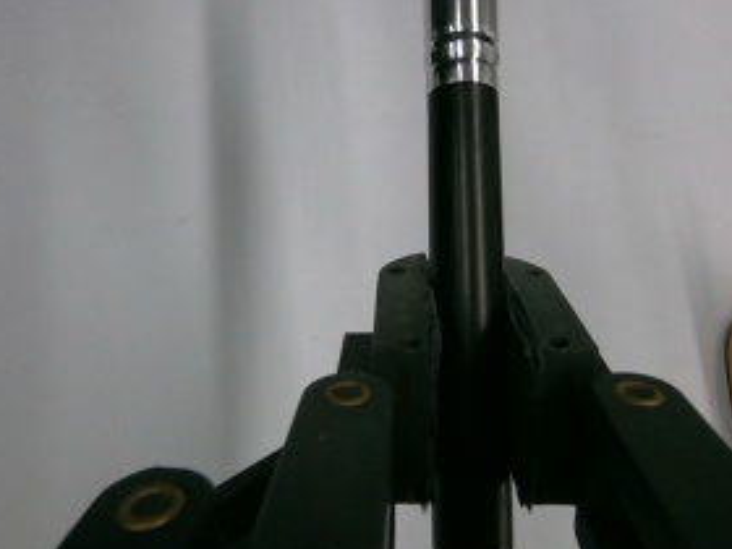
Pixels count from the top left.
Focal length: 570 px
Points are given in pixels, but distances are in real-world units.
d(point (x=652, y=48), point (x=299, y=249)) = 8.2 inches.
point (x=108, y=155) vs point (x=652, y=48) nearer = Point (x=108, y=155).
farther object (point (x=636, y=105) | point (x=239, y=440)) = Point (x=636, y=105).
